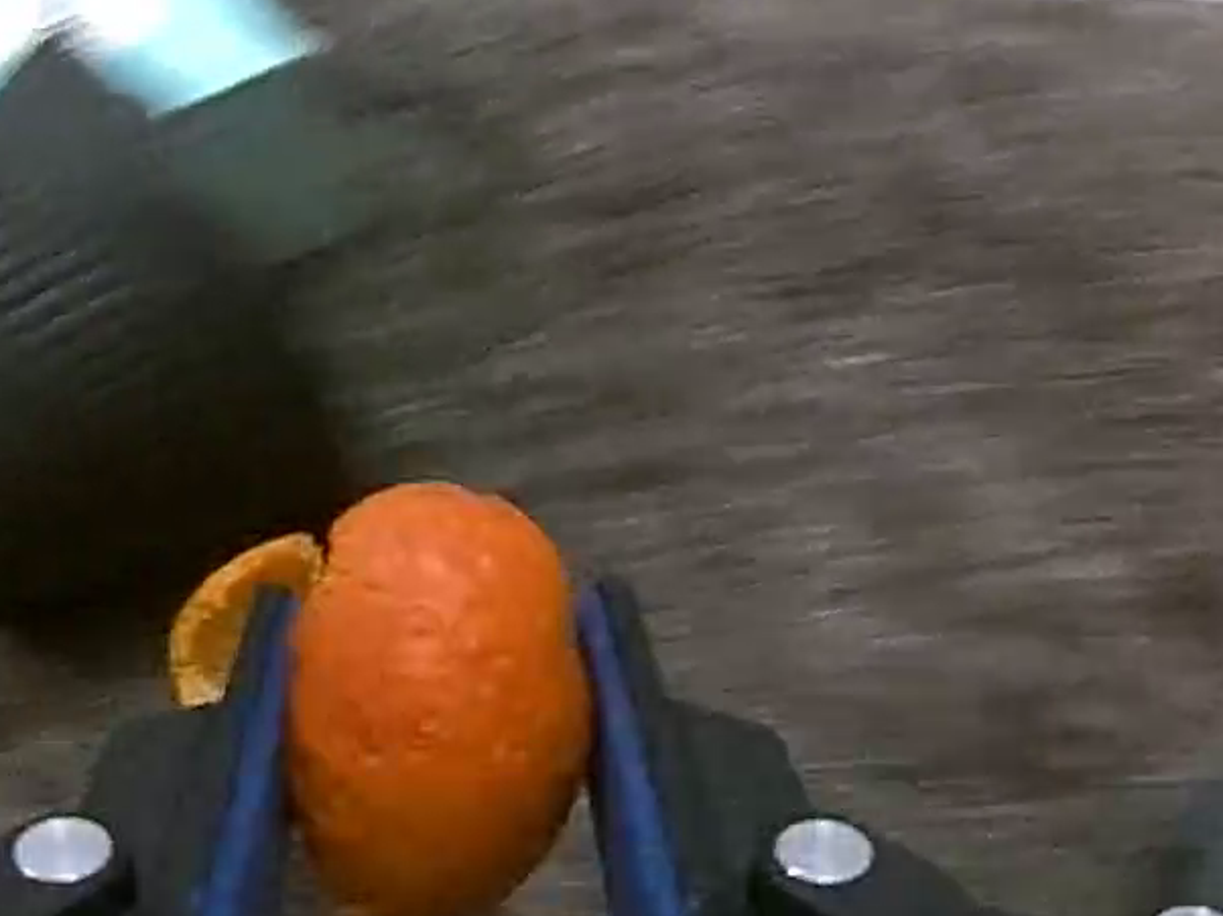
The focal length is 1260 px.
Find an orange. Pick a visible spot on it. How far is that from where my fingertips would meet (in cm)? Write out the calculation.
Where the fingertips would meet: pixel (444, 637), depth ≈ 12.9 cm
Orange: pixel (435, 711), depth ≈ 9.5 cm
Forward = object depth - fingertip depth = 9.5 - 12.9 = -3.4 cm
Right of the fingertips ≈ -0.1 cm
Down from the fingertips ≈ -0.3 cm
Straight-line distance = sqrt(forward^2 + right^2 + down^2) = sqrt((-3.4)^2 + (-0.1)^2 + (-0.3)^2) = 3.4 cm
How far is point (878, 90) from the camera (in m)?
0.254
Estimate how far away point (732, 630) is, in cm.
17.9
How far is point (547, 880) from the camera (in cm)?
15.5
